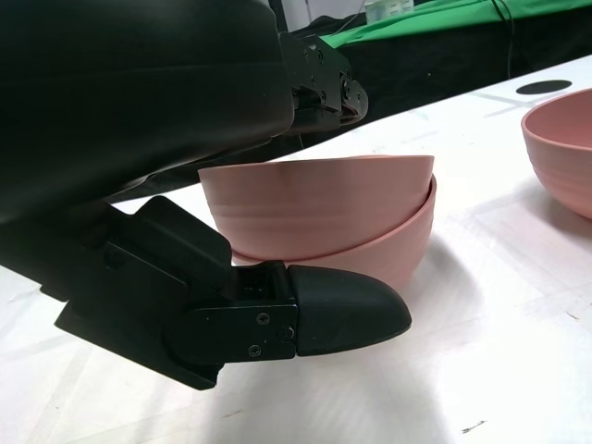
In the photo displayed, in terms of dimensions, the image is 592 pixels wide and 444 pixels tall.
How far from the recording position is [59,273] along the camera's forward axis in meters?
0.08

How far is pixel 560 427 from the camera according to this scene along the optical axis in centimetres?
12.6

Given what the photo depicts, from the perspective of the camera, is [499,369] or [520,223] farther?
[520,223]

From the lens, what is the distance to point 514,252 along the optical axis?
0.690 feet

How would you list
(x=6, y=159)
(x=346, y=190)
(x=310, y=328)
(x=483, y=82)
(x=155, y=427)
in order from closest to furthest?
1. (x=6, y=159)
2. (x=310, y=328)
3. (x=346, y=190)
4. (x=155, y=427)
5. (x=483, y=82)

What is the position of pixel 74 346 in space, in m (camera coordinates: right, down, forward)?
(-0.147, 0.081, 0.237)

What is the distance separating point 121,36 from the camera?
0.06 metres

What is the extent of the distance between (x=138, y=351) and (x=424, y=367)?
12.3cm

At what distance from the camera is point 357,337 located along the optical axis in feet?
0.34

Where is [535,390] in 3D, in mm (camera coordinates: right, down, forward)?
(90, 65, 139)

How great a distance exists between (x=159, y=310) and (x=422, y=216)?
0.380ft

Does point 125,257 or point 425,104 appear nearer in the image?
point 125,257

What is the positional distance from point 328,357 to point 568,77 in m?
0.52

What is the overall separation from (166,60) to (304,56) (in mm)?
61

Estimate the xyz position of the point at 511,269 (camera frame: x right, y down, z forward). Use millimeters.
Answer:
(115, 26, 199)

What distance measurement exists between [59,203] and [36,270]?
0.03 metres

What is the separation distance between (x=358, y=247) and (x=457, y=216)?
0.476 ft

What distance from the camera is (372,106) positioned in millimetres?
795

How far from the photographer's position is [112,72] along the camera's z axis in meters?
0.06

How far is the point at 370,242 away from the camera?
146mm

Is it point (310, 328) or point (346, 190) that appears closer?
point (310, 328)

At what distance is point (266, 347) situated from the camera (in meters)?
0.10

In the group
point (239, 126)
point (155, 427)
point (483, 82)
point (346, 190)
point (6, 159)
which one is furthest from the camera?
point (483, 82)
